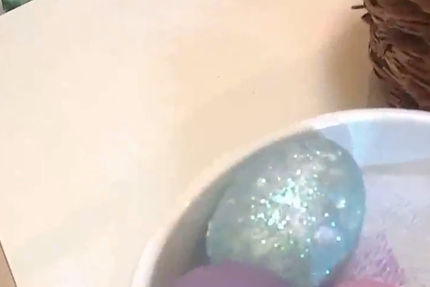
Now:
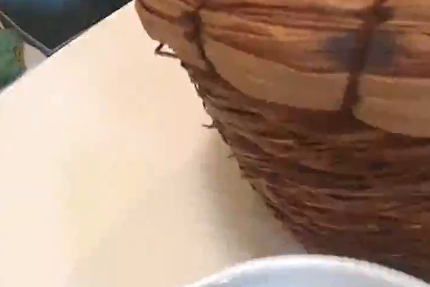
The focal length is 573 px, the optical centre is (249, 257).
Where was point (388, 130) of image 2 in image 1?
out of view
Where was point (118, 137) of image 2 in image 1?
[242, 17]
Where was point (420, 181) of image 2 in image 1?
out of view
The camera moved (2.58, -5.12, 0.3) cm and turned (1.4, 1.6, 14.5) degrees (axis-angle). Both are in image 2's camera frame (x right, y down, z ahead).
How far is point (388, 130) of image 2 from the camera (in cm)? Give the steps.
In image 1: out of view, so can't triangulate
Estimated depth ≈ 13.1 cm
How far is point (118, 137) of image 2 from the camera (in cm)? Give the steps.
In image 1: (242, 17)
Lens distortion: too large to triangulate
Estimated depth ≈ 30.0 cm
